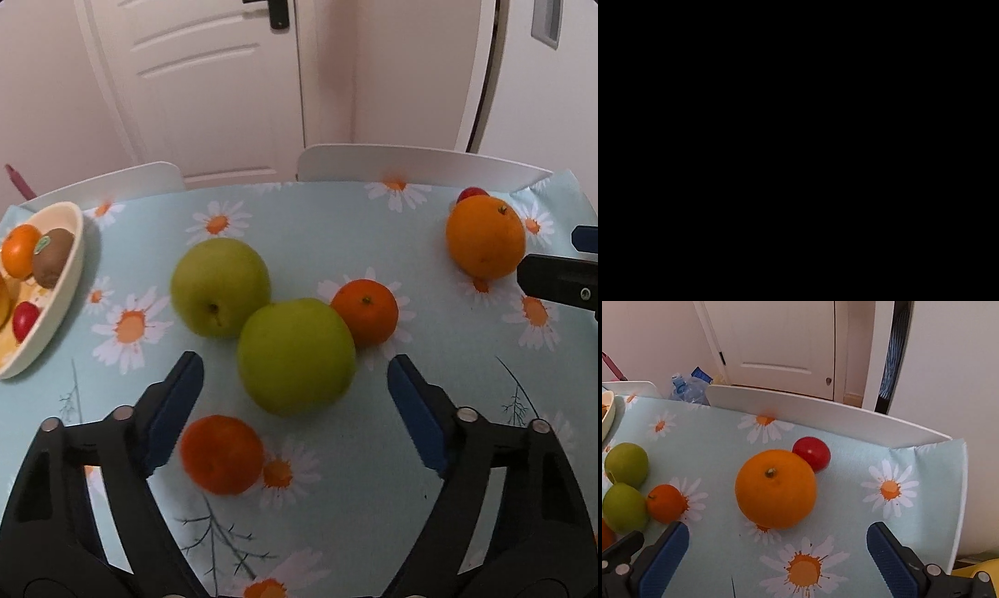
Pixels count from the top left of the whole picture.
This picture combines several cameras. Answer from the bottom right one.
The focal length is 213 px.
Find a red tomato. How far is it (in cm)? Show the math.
Position in the image: (812, 453)
Edges: (799, 439), (828, 465)
Apparent size = sqrt((828 - 799)^2 + (465 - 439)^2) = 39 px
True size ≈ 3.3 cm
Distance = focal length * true size / apparent size = 213 * 3.3 / 39 = 18.0 cm
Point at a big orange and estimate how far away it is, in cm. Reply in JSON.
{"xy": [775, 489], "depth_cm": 13.6}
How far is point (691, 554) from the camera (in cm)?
16.4
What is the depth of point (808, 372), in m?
1.154
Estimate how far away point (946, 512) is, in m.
0.109
